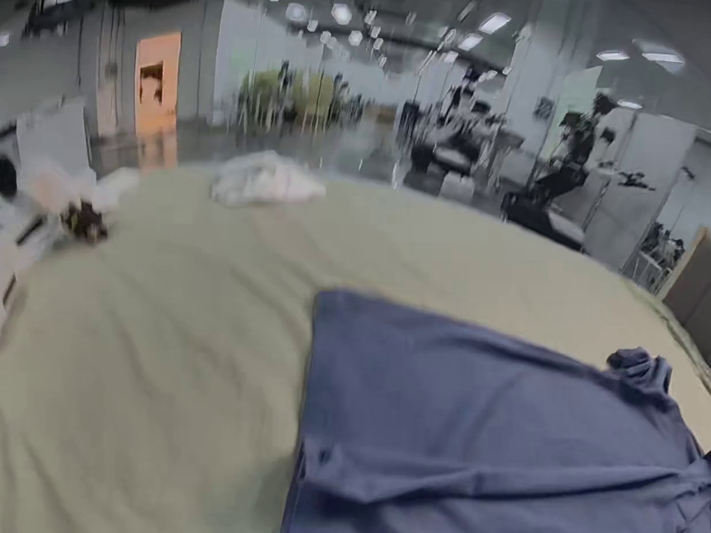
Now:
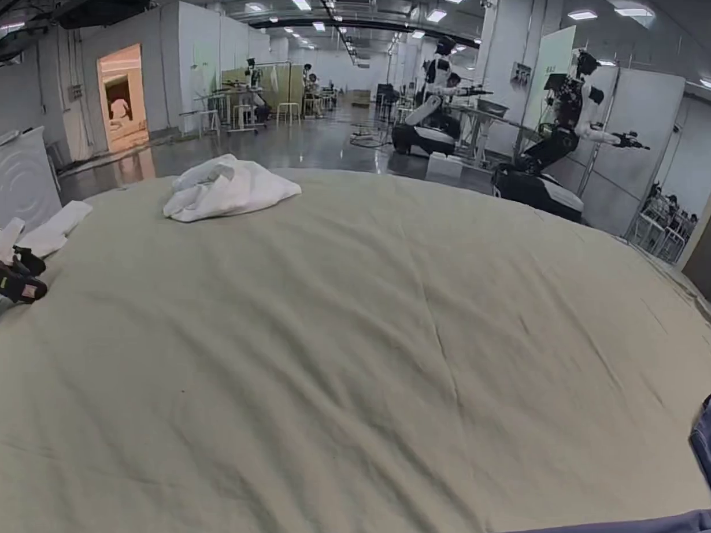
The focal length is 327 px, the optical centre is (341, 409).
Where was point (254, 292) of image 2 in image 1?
[291, 258]
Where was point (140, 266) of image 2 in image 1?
[195, 230]
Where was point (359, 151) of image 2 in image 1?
[378, 164]
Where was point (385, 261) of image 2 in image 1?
[391, 252]
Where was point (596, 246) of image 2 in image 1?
[578, 267]
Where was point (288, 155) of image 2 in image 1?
[309, 159]
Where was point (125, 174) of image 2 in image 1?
[147, 157]
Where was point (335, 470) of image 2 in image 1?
[345, 366]
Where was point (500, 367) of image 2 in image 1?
[469, 330]
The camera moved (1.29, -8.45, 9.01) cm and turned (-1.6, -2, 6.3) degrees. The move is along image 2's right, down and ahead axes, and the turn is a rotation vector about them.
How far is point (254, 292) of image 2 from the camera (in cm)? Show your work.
In image 1: (291, 258)
Lens distortion: too large to triangulate
Estimated depth ≈ 30.3 cm
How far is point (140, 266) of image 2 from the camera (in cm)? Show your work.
In image 1: (195, 230)
Lens distortion: too large to triangulate
Estimated depth ≈ 33.7 cm
